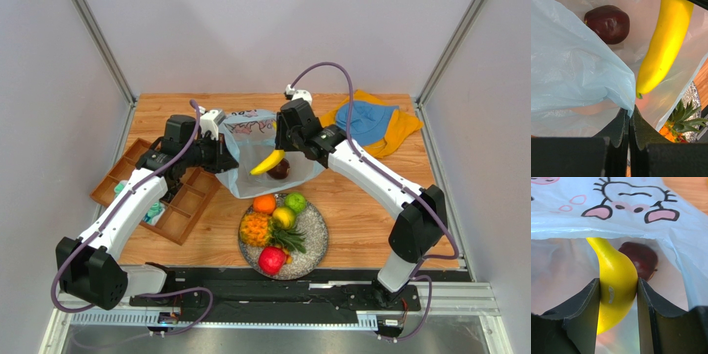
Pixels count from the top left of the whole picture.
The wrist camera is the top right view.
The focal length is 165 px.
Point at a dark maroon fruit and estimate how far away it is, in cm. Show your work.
Location: (607, 23)
Opposite edges: (594, 8), (626, 37)
Size in the image = sqrt((626 - 594)**2 + (37 - 8)**2) = 43 px
Physical size ~ 7.8 cm
Depth = focal length * physical size / size in the image = 165 * 7.8 / 43 = 29.9 cm
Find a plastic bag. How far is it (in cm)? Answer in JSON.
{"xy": [542, 63], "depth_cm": 17.4}
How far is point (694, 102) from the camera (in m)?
0.442
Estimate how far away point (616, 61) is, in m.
0.130
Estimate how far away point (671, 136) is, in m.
0.299
